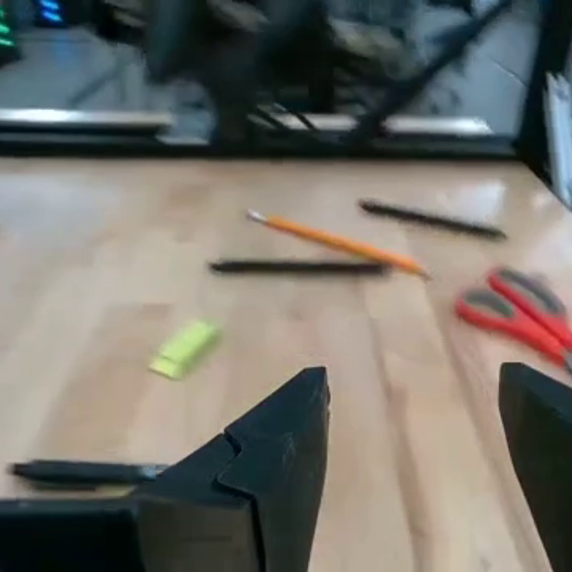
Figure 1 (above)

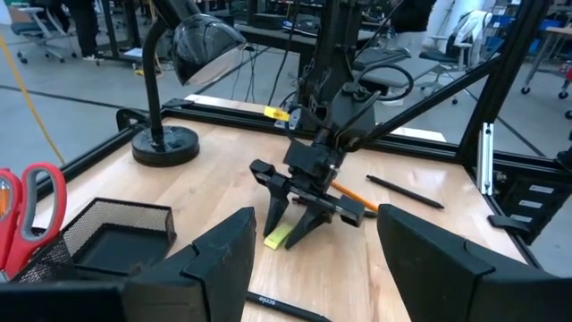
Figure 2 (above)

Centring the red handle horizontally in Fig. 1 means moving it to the left.
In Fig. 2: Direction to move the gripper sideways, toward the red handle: left.
